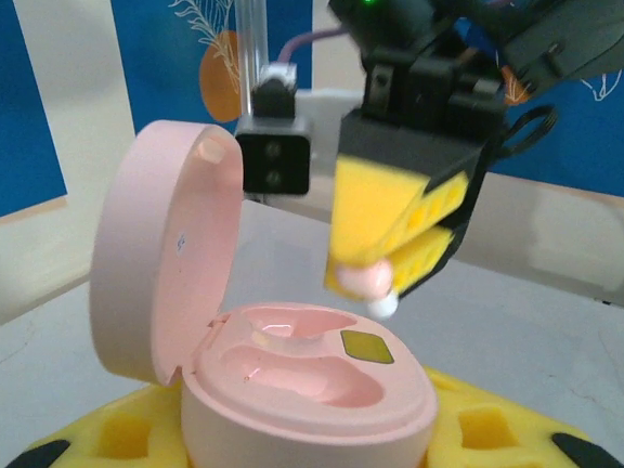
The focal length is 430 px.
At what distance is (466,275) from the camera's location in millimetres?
639

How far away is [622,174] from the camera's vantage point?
1.899ft

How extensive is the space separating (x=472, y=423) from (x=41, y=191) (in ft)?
2.032

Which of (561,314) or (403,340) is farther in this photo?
(561,314)

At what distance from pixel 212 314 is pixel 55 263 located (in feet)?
1.992

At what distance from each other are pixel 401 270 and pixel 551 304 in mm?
508

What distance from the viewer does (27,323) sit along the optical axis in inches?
20.88

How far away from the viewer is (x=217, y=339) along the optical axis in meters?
0.070

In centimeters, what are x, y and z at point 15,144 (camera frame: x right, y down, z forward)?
(-36.3, -10.9, 50.8)

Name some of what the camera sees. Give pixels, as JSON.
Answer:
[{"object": "smooth pebble-shaped case", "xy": [302, 390]}]

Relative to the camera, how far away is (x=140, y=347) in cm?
5.5

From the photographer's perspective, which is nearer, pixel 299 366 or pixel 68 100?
pixel 299 366

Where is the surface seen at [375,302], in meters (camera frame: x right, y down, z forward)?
(0.024, 0.026, 0.160)

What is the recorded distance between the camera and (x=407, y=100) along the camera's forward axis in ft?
0.613

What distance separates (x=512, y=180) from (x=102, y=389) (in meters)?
0.622

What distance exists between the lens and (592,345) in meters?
0.511

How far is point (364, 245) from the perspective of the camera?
148 mm

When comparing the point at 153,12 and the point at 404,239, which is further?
the point at 153,12
